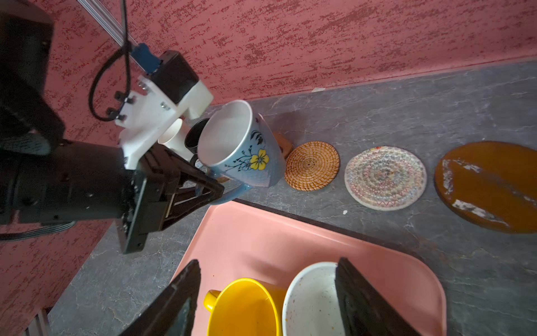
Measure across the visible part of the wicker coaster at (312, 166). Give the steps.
Physical span ≈ 10.3 cm
Opposite edges: (309, 191), (315, 140)
Apparent span = sqrt((315 - 309)^2 + (191 - 140)^2) = 51 px
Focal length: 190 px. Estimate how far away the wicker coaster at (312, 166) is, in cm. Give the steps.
Distance from the camera = focal length * physical span / apparent span = 190 * 10.3 / 51 = 38.4 cm
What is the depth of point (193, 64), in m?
0.61
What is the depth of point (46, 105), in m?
0.10
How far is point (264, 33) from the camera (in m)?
0.44
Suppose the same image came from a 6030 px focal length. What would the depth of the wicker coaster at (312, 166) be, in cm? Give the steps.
Distance from the camera = focal length * physical span / apparent span = 6030 * 10.3 / 51 = 1217.8 cm
